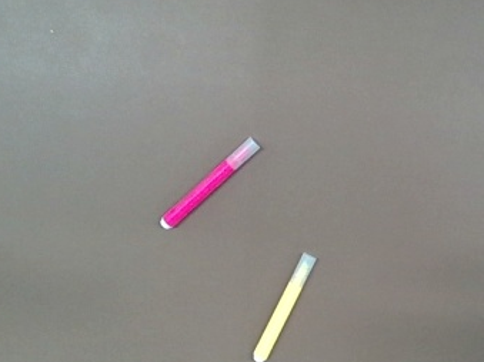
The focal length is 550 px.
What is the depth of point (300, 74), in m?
0.572
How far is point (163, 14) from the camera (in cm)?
56.6
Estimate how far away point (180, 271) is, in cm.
60.3
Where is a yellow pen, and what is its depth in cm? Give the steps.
Location: (283, 308)
Edges: (257, 361), (310, 255)
Apparent size = √((310 - 257)² + (361 - 255)²) = 119 px
Actual size ≈ 13.3 cm
Distance = focal length · actual size / apparent size = 550 · 13.3 / 119 = 61.5 cm
